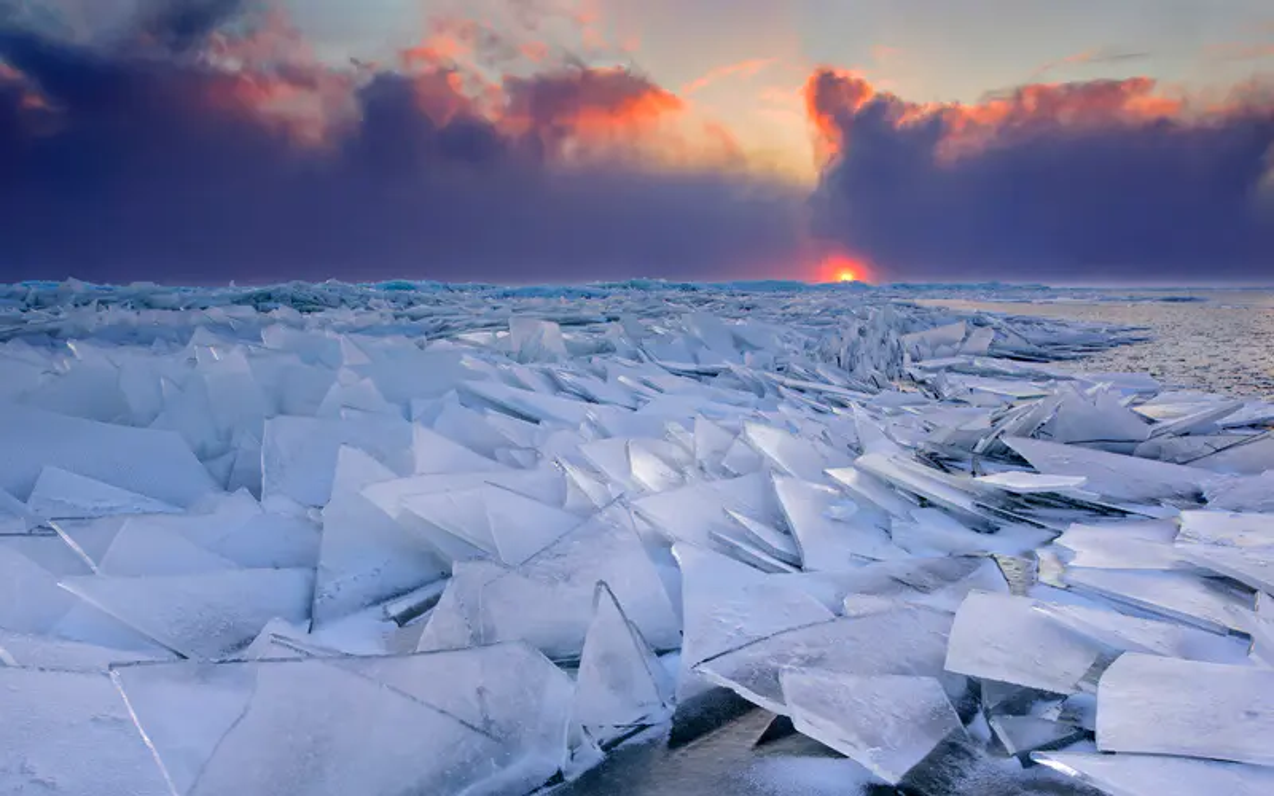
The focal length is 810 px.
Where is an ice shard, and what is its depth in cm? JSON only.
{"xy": [838, 655], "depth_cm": 158.3}
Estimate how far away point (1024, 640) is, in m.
1.589
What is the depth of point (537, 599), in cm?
170.3
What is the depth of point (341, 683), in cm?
128.3
